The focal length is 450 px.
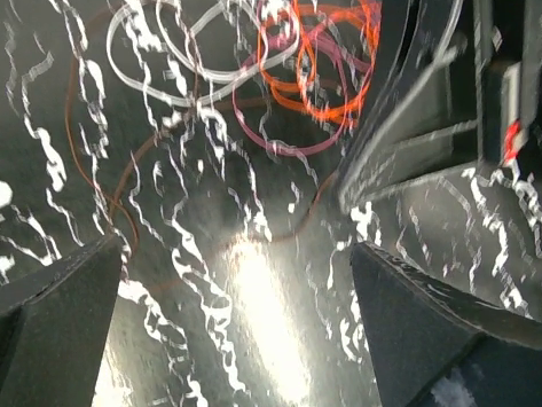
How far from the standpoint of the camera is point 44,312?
0.311 ft

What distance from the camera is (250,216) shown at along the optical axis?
40.1cm

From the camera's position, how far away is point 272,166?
1.349ft

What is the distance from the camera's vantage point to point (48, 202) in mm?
361

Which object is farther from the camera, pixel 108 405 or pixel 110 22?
pixel 110 22

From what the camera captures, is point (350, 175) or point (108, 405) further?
point (108, 405)

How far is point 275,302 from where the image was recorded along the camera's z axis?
15.69 inches

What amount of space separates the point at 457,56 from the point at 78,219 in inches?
11.97

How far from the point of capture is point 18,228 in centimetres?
35.4

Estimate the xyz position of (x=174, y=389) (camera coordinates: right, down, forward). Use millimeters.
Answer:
(-80, 154, 370)

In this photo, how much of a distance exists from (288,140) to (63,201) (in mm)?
205

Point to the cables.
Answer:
[256, 49]

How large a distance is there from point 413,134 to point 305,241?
20.1cm

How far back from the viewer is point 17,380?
84 millimetres

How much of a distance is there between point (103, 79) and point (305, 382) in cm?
32.0

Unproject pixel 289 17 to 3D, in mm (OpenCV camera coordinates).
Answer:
(18, -181, 432)

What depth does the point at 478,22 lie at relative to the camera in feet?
0.65

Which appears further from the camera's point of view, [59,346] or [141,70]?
[141,70]
